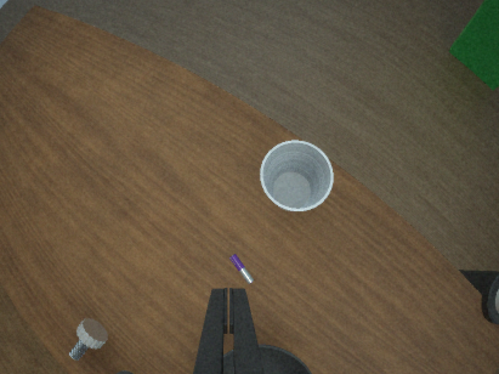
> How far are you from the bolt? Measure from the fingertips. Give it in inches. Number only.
12.3
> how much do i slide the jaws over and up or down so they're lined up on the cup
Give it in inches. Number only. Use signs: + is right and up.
(3.8, 1.2)
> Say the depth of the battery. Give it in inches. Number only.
14.7
